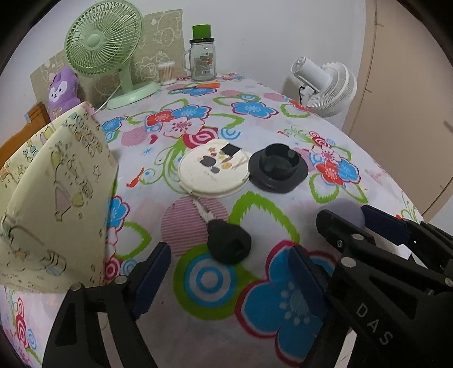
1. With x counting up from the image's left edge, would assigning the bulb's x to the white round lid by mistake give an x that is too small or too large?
Too large
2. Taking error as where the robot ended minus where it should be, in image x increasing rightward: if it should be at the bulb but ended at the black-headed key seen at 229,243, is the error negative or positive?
Negative
